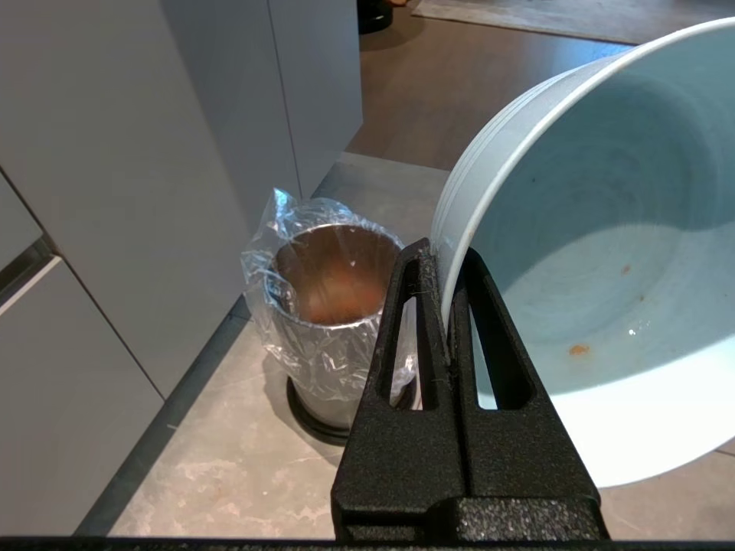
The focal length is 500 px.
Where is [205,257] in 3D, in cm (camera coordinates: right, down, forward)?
(-24.1, -2.7, 76.4)

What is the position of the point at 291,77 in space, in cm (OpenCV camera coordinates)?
(-13.0, -34.1, 87.2)

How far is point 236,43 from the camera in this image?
71.3 cm

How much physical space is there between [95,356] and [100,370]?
23 mm

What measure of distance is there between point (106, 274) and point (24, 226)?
0.117 meters

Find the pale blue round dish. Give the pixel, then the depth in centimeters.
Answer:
(670, 230), 19.5 centimeters

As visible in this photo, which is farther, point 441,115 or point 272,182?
point 441,115

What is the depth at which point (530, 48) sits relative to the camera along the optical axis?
1.752 metres

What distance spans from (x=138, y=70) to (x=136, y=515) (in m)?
0.606

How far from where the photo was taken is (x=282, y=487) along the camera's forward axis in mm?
755

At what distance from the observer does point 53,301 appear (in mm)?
527

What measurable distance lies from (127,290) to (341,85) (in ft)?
2.141

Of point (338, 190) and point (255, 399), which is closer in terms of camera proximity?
point (255, 399)

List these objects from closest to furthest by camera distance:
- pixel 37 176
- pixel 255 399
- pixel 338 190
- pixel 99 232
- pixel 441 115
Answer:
pixel 37 176
pixel 99 232
pixel 255 399
pixel 338 190
pixel 441 115

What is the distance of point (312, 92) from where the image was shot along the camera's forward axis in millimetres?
955

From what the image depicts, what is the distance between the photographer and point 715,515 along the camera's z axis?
0.695 metres

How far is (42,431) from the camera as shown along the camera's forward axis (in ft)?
1.806

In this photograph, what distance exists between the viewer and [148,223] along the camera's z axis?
2.074 ft
